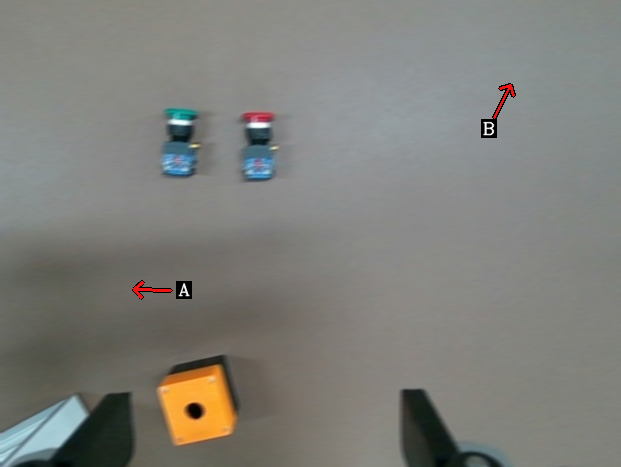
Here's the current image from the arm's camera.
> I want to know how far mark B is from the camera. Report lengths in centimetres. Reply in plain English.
55.2 centimetres from the camera.
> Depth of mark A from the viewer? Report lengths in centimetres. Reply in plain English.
It's about 58.9 centimetres away.
